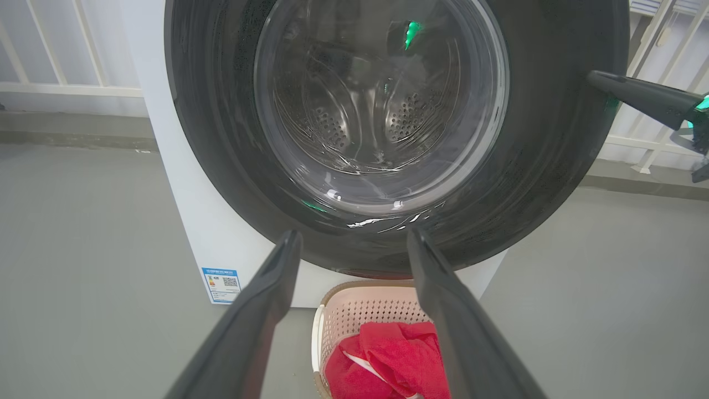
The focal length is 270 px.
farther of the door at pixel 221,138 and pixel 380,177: Pixel 380,177
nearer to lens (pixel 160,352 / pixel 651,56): Pixel 160,352
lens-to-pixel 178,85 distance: 28.5cm
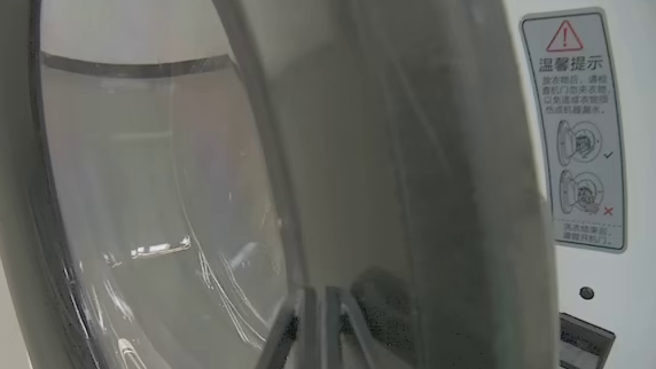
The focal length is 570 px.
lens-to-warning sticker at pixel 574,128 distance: 19.4cm
